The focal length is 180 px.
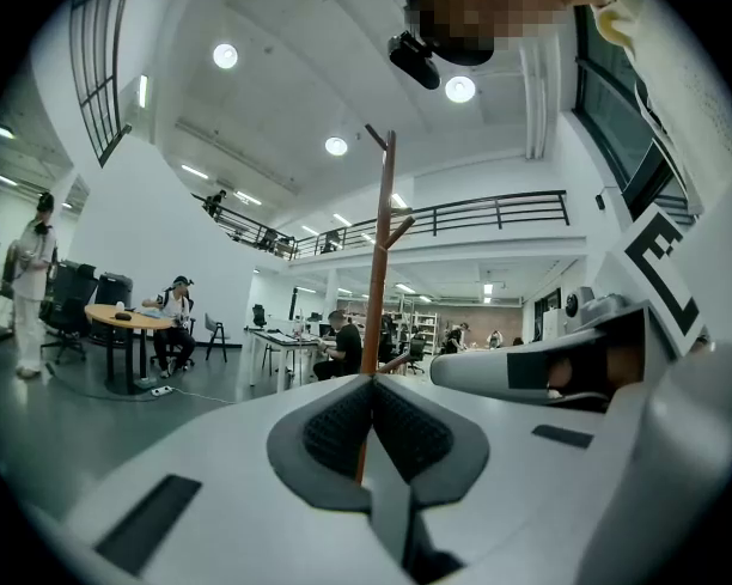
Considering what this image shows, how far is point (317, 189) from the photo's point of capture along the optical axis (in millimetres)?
6512

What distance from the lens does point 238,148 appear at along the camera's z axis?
15.300ft

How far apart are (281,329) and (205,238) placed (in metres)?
2.96

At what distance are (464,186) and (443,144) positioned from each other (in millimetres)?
1338

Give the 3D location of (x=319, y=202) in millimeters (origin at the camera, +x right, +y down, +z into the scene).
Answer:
(-1938, -3745, 6989)

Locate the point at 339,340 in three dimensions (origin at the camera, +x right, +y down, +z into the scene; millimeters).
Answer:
(-345, 614, 2272)

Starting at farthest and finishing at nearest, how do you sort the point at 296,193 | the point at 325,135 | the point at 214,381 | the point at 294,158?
the point at 296,193
the point at 294,158
the point at 325,135
the point at 214,381

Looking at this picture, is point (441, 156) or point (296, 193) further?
point (296, 193)

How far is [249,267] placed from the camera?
169.66 inches

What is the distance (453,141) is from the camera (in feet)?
12.15

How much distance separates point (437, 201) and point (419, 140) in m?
1.83

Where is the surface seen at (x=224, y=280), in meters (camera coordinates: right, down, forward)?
(-3.357, -0.267, 3.682)

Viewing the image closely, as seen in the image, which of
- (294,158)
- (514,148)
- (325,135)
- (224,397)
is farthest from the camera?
(294,158)

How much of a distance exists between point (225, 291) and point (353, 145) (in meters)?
5.36

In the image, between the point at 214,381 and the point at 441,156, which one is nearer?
the point at 214,381

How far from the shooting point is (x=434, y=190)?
4521 mm

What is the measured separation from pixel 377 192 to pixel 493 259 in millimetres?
4778

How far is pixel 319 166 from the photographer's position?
5465 mm

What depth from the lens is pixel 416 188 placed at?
489.8 cm

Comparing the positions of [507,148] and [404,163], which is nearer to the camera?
[507,148]

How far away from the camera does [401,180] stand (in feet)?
16.82

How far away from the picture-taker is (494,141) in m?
3.24

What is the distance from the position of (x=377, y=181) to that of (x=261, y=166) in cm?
451.3
